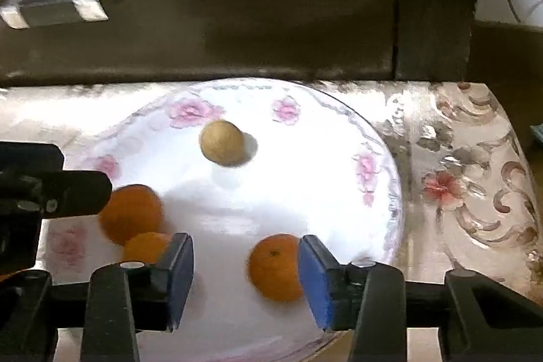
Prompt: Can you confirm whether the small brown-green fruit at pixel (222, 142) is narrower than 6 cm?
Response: yes

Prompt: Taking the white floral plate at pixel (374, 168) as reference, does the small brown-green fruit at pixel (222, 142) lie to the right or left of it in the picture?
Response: left

